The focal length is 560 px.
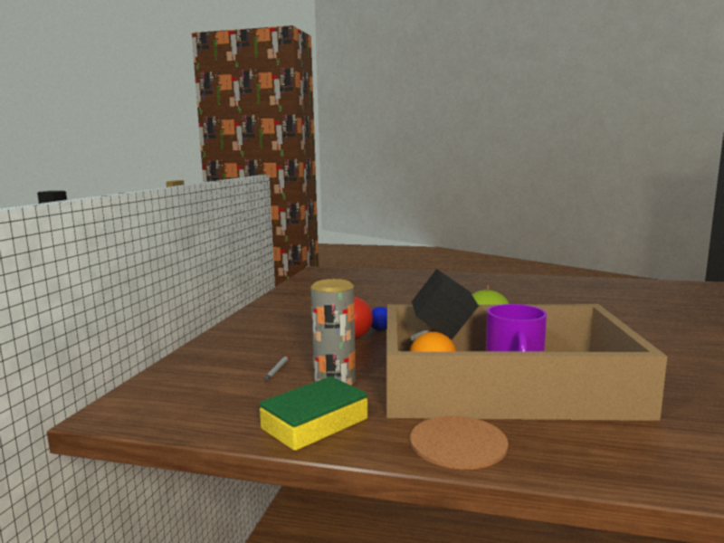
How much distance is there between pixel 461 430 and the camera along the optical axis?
58.9 centimetres

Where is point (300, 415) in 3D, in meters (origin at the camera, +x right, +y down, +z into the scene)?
(-0.063, 0.147, 0.567)

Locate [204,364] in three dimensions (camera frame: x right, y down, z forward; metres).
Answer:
(-0.223, 0.132, 0.790)

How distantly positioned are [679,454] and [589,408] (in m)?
0.10

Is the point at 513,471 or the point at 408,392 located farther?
the point at 408,392

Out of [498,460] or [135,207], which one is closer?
[498,460]

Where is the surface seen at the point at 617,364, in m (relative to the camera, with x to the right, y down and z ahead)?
(0.276, 0.100, 0.599)

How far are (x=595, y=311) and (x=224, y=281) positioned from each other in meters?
0.76

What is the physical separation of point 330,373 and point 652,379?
364 millimetres

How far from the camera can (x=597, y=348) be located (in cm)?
76.1

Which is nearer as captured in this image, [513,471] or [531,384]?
[513,471]

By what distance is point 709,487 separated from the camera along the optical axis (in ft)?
1.61

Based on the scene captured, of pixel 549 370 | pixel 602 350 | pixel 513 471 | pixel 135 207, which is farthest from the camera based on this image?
pixel 135 207

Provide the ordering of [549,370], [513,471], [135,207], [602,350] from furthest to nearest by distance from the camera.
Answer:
[135,207] → [602,350] → [549,370] → [513,471]

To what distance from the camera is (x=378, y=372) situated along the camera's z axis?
2.469 ft

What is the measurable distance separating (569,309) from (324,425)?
1.318 ft

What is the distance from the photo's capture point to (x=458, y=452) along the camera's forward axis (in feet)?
1.79

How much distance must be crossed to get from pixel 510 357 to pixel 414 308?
16.5 centimetres

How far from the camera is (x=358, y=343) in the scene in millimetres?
864

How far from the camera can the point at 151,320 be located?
0.95 m

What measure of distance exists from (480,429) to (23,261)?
585 millimetres

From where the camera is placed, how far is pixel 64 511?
77.6 centimetres

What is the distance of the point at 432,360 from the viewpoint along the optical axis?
608mm
